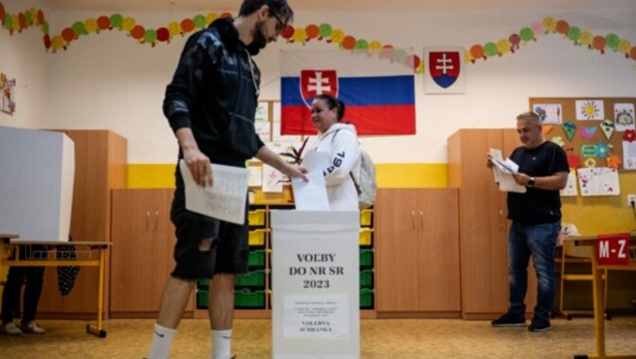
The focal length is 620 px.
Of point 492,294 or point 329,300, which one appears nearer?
point 329,300

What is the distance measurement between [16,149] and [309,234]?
194 cm

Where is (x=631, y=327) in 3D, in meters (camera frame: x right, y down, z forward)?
(2.24, 1.06, 4.50)

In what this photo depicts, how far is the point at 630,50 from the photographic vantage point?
5.74 metres

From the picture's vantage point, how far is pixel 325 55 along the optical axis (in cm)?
567

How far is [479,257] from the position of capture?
5.02 metres

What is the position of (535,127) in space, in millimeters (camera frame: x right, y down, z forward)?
(1534, -372, 4417)

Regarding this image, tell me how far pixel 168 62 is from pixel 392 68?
6.74 feet

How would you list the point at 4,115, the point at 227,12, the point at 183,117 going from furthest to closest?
the point at 227,12, the point at 4,115, the point at 183,117

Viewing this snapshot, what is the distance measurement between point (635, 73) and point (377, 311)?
3.24 m

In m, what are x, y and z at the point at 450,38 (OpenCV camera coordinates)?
(1.22, -1.29, 5.70)

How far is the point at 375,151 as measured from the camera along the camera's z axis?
5580mm

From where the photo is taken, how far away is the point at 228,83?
2.17 meters

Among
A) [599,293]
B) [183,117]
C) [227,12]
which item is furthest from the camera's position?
[227,12]

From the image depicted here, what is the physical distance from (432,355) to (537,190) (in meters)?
1.64

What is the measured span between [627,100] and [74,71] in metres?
5.03

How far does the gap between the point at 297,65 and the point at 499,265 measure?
8.10 feet

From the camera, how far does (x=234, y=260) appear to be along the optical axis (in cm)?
223

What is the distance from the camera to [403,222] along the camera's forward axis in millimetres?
5083

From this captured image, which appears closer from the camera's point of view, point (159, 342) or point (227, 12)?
point (159, 342)

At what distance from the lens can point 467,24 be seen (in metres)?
5.72

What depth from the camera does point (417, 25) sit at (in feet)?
18.7

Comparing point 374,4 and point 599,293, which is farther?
point 374,4
